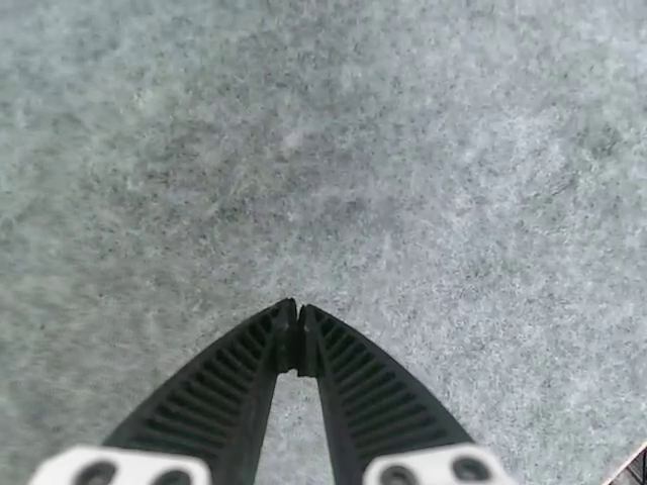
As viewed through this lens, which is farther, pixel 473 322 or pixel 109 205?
pixel 473 322

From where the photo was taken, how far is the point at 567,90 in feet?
0.54

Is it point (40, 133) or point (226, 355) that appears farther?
point (40, 133)

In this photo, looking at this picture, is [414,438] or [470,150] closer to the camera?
[414,438]

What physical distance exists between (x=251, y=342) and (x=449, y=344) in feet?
0.28

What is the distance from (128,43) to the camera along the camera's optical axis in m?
0.14

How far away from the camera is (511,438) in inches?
6.76

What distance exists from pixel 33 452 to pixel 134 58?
131mm

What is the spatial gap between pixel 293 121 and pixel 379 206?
0.133 feet

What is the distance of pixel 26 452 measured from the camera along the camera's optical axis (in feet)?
0.49

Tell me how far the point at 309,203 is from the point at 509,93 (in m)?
0.08

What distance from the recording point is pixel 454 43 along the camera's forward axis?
15.6 centimetres

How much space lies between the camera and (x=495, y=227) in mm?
164

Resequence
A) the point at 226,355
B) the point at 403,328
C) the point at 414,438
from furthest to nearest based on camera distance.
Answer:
the point at 403,328, the point at 226,355, the point at 414,438

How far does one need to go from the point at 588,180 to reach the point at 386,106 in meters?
0.08

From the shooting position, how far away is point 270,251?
0.15m

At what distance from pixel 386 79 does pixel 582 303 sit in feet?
0.36

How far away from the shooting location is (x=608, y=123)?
166 mm

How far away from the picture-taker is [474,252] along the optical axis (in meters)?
0.16

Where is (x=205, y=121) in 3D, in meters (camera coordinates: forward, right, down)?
(0.148, -0.036, -0.037)

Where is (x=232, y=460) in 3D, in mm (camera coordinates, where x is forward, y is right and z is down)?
(80, -15, 39)

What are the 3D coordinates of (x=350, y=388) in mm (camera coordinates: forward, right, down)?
(97, 7, 32)

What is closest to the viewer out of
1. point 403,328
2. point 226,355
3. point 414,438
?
point 414,438
